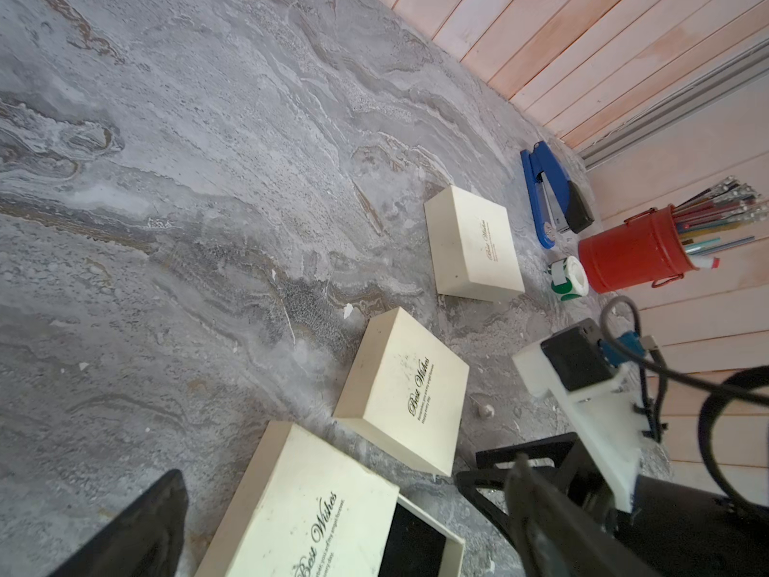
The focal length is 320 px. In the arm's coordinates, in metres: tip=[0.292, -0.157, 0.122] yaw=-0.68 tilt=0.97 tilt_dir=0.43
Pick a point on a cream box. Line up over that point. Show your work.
Cream box: pixel (317, 518)
Spot straight below the gripper: (241, 454)
Gap right in the picture: about 0.030 m
Gap up in the picture: about -0.026 m
Picture right, in the arm's axes = (cos(yaw), sin(yaw)) = (cos(-0.68), sin(-0.68)) = (0.778, -0.629)
Picture up, in the arm's axes = (-sin(yaw), cos(yaw)) = (0.629, 0.778)
Move = gap right * picture right + gap up * picture up = 0.030 * (0.778, -0.629) + (-0.026) * (0.629, 0.778) = (0.007, -0.039) m
New position = tip + move = (0.292, -0.157) + (0.007, -0.039) = (0.299, -0.196) m
Distance to move = sqrt(0.007^2 + (-0.039)^2) = 0.040 m
Lined up before moving (within 0.02 m)? 0.040 >= 0.02, so no
